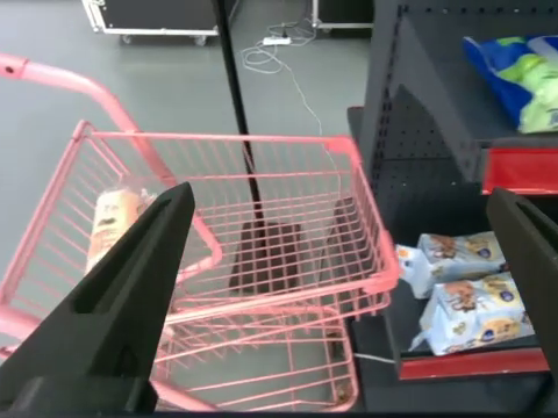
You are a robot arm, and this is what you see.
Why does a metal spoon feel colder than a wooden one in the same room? Metal conducts heat away from your hand faster than wood does.
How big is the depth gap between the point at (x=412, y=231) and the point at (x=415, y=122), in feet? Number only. 0.6
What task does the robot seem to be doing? Moving packaged goods between a shelf and a cart
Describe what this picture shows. An open dark gripper is in front of a pink wire shopping cart with a package inside, next to a dark shelf with red edges that holds several plastic-wrapped packages.
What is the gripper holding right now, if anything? Nothing
